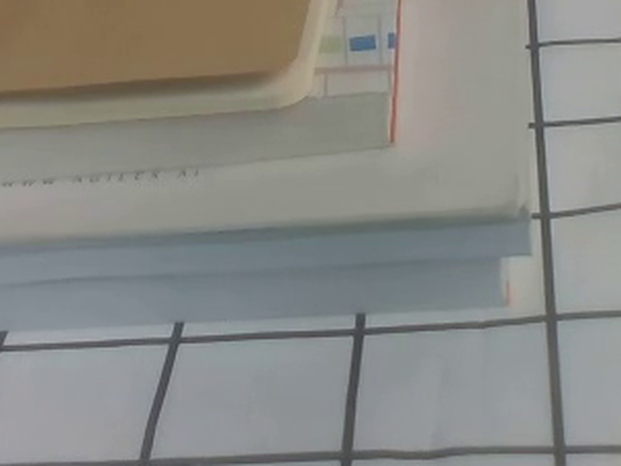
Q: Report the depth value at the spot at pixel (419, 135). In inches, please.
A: approx. 13 inches
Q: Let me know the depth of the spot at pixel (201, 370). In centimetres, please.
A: approx. 33 centimetres
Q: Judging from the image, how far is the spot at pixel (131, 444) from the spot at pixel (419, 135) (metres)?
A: approx. 0.11 metres
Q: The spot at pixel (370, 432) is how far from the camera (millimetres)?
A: approx. 304 millimetres
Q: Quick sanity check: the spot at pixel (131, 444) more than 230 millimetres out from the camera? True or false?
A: true
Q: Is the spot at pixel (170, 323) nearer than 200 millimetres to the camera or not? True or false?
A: false
